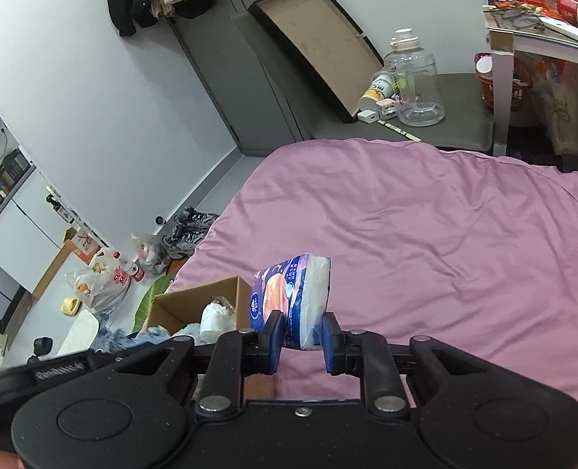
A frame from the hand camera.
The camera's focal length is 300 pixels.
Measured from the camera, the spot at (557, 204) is 30.6 cm away.
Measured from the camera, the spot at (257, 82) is 128.4 cm away.
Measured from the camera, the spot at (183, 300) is 39.2 cm away.
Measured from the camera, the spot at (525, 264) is 28.9 cm away.
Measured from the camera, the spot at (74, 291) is 115.7 cm away.
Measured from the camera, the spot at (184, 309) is 40.9 cm away.
